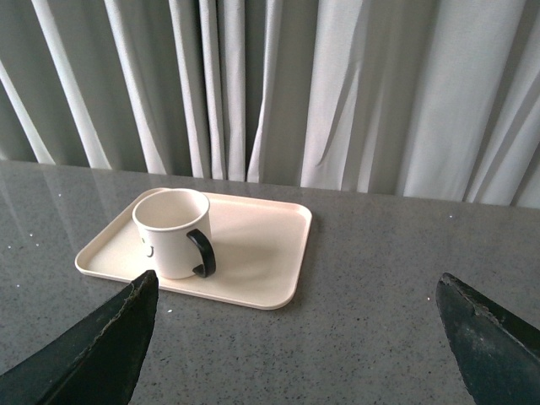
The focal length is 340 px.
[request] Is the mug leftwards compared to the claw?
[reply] yes
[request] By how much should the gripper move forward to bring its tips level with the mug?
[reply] 12.2in
